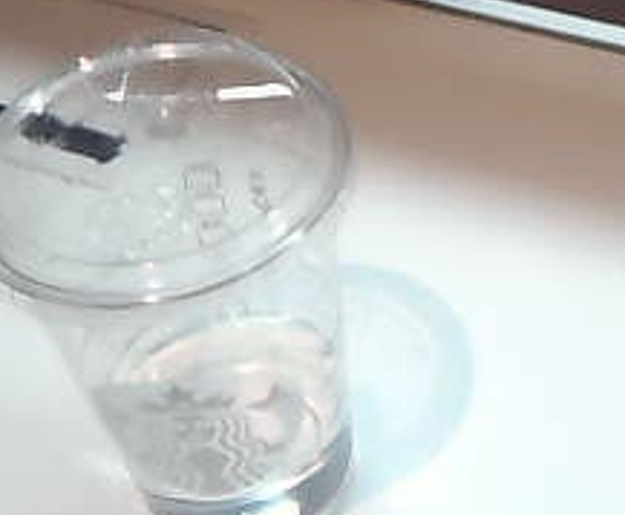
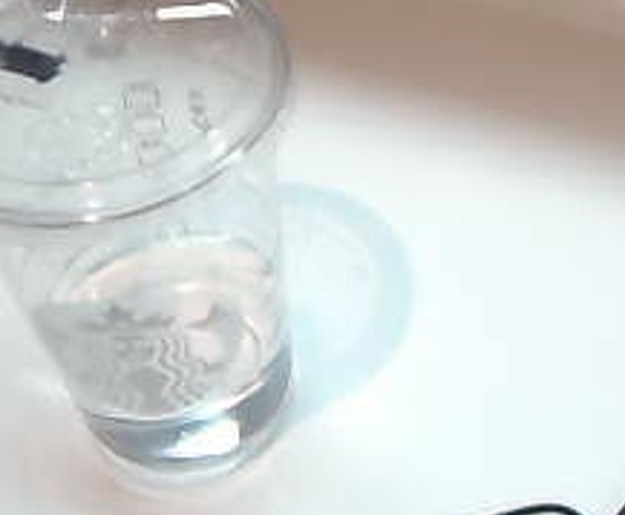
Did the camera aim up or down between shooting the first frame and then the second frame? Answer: Down.
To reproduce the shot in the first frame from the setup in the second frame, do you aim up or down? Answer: Up.
